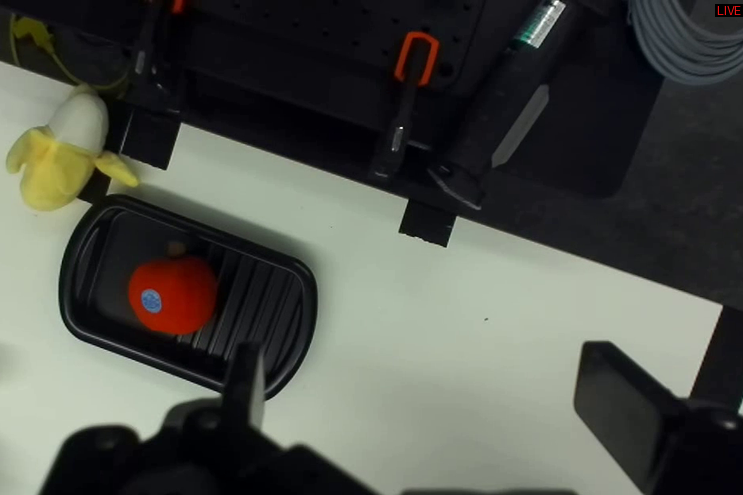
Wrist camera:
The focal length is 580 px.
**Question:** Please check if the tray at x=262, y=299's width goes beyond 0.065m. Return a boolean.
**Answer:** true

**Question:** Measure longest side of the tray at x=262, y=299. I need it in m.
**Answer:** 0.26m

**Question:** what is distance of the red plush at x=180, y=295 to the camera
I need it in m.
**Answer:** 0.52m

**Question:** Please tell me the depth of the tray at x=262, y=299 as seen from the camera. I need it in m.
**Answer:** 0.58m

